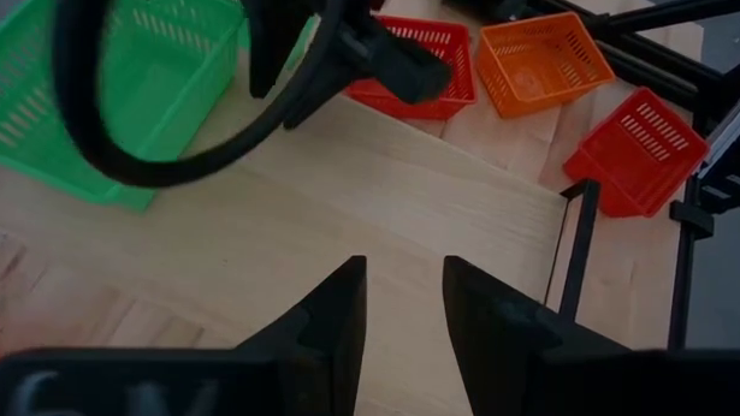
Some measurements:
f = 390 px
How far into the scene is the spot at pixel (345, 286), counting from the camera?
It's about 83 millimeters away.
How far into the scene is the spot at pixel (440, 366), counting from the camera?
It's about 251 millimeters away.
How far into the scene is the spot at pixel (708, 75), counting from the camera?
It's about 557 millimeters away.
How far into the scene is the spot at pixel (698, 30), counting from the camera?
It's about 617 millimeters away.
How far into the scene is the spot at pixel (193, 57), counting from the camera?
It's about 305 millimeters away.
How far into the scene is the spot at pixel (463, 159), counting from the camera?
It's about 308 millimeters away.
